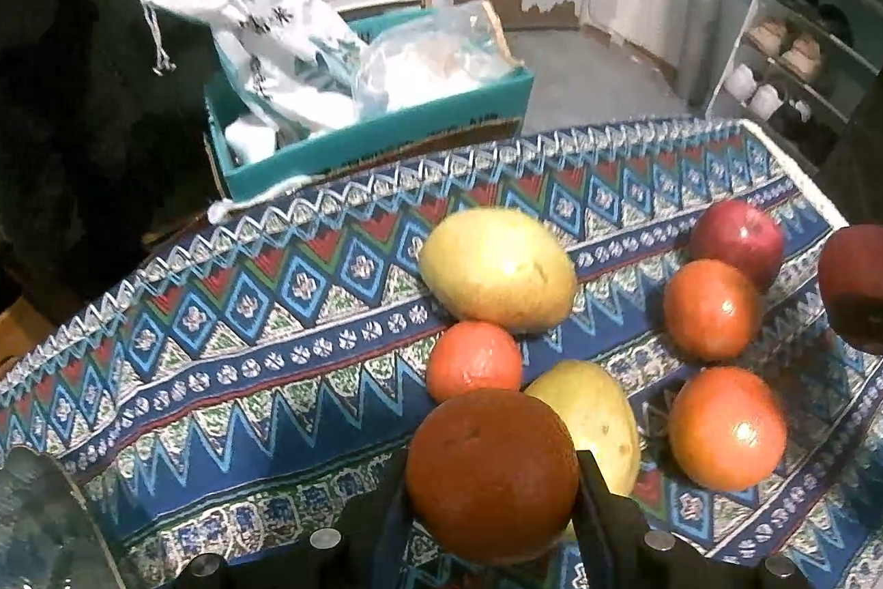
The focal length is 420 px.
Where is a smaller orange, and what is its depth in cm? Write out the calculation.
Location: (473, 362)
Endpoints: (427, 366), (520, 351)
Size in pixels = sqrt((520 - 427)**2 + (366 - 351)**2) = 94 px
True size ~ 4.2 cm
Depth = focal length * true size / size in pixels = 420 * 4.2 / 94 = 18.8 cm
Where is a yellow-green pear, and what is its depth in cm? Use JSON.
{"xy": [598, 424], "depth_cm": 15.2}
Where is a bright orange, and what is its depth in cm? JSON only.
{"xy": [728, 427], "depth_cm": 16.4}
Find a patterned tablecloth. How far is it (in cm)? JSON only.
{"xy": [220, 369], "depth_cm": 18.8}
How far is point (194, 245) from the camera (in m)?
0.214
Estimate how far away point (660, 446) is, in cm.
21.4
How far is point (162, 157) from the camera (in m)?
0.374
